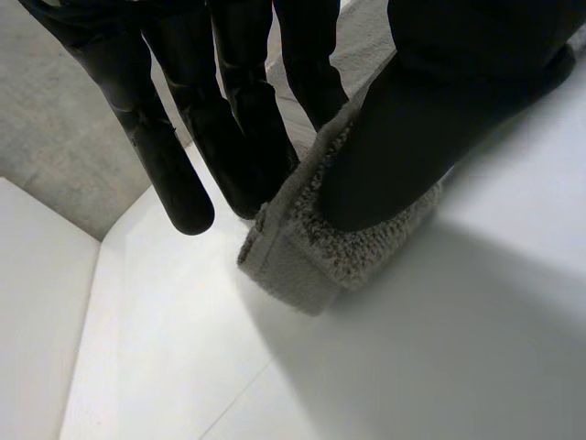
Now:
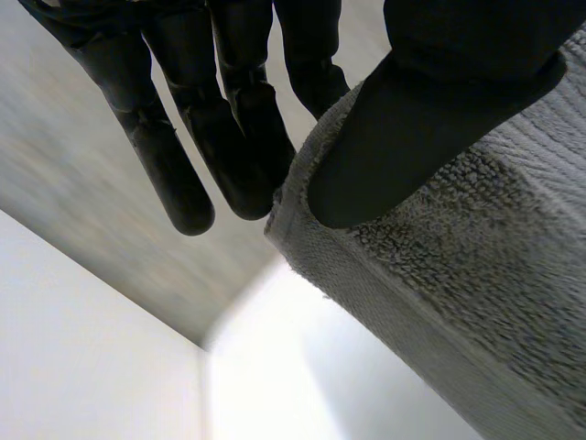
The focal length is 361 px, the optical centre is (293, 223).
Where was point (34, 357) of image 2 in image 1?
out of view
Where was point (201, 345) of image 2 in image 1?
[103, 240]
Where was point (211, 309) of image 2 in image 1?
[111, 205]
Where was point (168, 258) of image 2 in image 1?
[60, 149]
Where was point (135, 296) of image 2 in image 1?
[25, 187]
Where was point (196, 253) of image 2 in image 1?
[91, 145]
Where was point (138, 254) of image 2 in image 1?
[26, 142]
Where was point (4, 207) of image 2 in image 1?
out of view
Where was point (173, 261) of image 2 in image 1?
[67, 153]
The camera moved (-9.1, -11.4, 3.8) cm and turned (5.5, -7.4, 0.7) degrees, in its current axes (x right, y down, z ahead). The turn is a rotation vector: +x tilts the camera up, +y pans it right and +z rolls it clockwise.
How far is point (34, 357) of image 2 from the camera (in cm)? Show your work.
Same point in image 1: out of view, so can't triangulate
Depth by eye: about 35.2 cm
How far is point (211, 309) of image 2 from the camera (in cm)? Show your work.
Same point in image 1: (111, 205)
Lens distortion: small
Corrected for the turn = (111, 205) rotated by (-5.5, 7.4, -0.7) degrees = (166, 242)
Disparity in y = 242 - 309 = -67 px
Pixels from centre = 242 - 223 = 19 px
Depth = (focal length * move down - pixels from centre * move ahead) / disparity = (361 * (-11.4) - 19 * 3.8) / (-67) = (-4115.4 - 72.2) / (-67) = -4187.6 / (-67) = 62.5 cm
